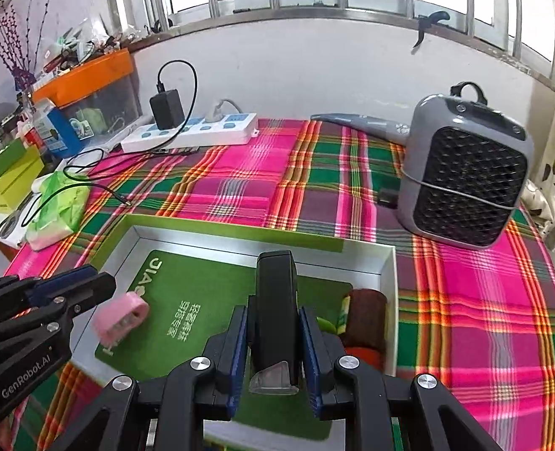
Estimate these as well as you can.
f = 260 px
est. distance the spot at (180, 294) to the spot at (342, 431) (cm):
16
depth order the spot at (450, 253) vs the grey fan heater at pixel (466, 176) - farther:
spot at (450, 253)
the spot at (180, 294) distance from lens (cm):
19
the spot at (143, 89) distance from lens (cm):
57
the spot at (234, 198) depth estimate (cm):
28
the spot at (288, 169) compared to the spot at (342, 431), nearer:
spot at (342, 431)
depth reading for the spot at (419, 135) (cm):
17
